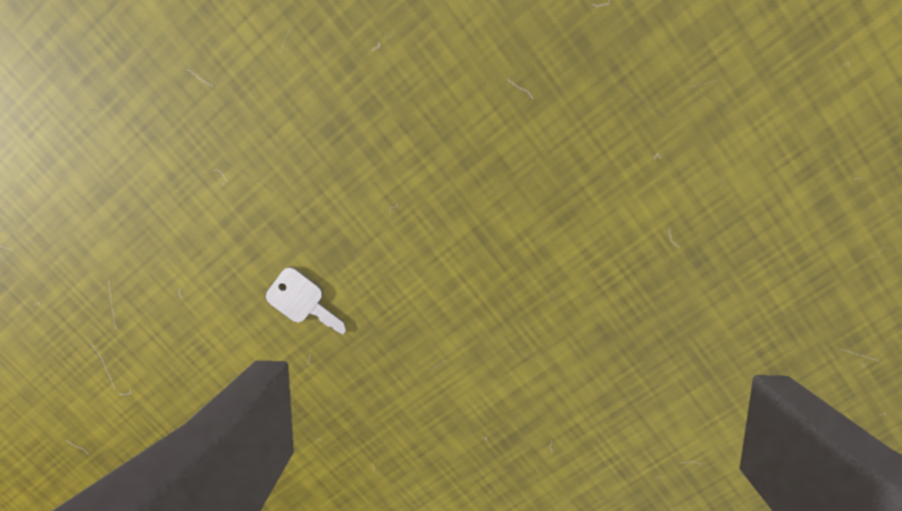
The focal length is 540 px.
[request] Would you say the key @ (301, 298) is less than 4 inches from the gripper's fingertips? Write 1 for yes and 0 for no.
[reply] 0
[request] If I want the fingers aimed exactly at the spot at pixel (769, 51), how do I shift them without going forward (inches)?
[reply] right 4.1 inches; up 3.7 inches
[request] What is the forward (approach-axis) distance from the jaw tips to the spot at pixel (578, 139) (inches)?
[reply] 4.7 inches
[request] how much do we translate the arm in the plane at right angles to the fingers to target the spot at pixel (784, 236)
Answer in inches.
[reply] right 4.8 inches; up 0.7 inches
